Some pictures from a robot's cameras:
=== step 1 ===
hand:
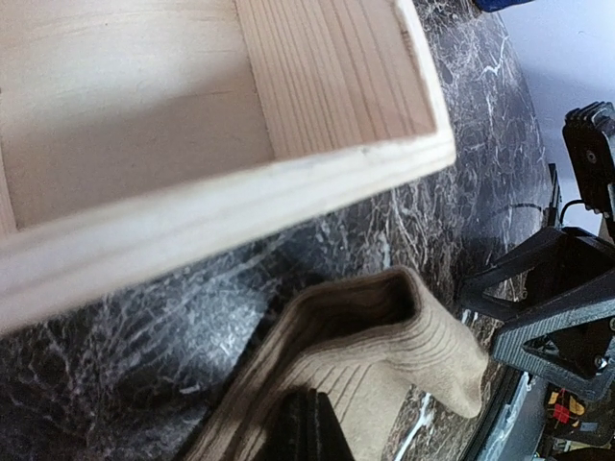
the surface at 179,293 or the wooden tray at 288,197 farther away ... The surface at 179,293
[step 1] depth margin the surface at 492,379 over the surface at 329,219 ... 109 mm
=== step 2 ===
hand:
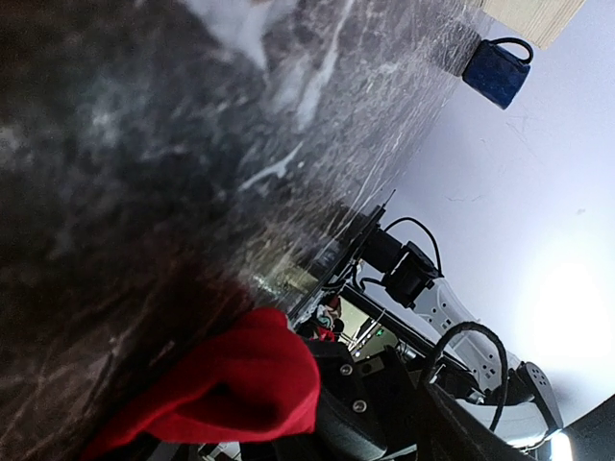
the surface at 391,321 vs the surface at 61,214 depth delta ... 793 mm
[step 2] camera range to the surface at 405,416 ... 140 mm
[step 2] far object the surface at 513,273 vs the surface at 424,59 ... The surface at 513,273
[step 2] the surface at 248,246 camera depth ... 73 mm
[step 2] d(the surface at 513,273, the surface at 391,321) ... 335 mm
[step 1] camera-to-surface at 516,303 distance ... 153 mm
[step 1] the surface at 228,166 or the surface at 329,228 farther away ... The surface at 329,228
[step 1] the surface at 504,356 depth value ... 122 mm
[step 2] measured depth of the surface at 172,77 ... 25 mm
